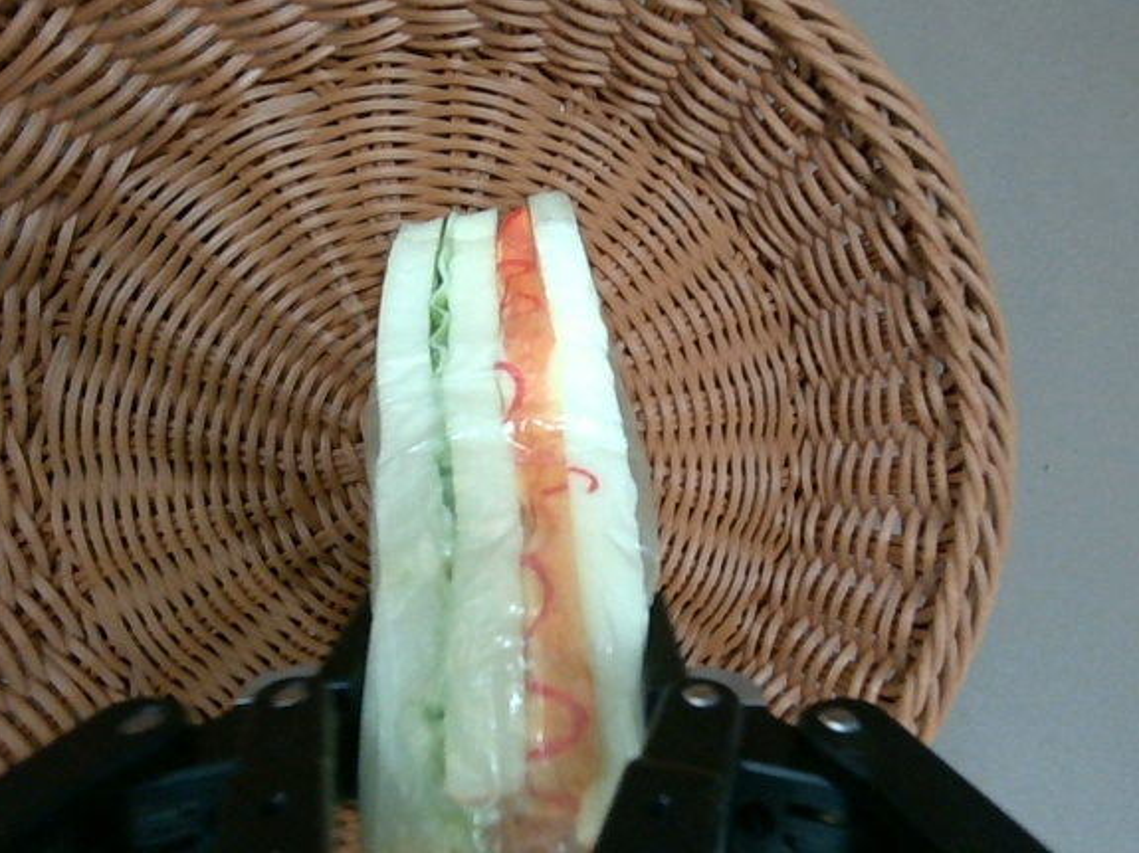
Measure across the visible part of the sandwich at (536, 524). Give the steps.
True span: about 5.2 cm
Edge pixels: (373, 519), (655, 528)
Span in pixels = sqrt((655 - 373)^2 + (528 - 519)^2) = 282 px
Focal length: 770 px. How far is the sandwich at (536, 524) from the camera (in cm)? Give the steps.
Depth = focal length * true span / span in pixels = 770 * 5.2 / 282 = 14.2 cm
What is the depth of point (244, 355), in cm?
21.2
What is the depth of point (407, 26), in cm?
20.3
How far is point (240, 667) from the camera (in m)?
0.22
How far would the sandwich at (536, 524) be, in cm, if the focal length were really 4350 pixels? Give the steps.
Depth = focal length * true span / span in pixels = 4350 * 5.2 / 282 = 80.2 cm
